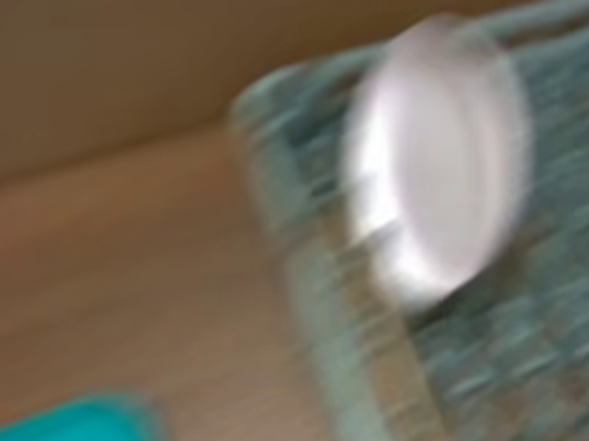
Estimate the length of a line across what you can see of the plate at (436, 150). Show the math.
True size ~ 17.4 cm
Edge pixels: (420, 23), (454, 292)
Size in the image = sqrt((454 - 420)**2 + (292 - 23)**2) = 271 px
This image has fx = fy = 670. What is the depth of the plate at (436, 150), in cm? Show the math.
Depth = focal length * true size / size in the image = 670 * 17.4 / 271 = 43.0 cm
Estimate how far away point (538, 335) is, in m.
0.524
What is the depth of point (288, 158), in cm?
58.4
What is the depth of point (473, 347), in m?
0.523
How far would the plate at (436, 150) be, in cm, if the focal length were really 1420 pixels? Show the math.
Depth = focal length * true size / size in the image = 1420 * 17.4 / 271 = 91.2 cm
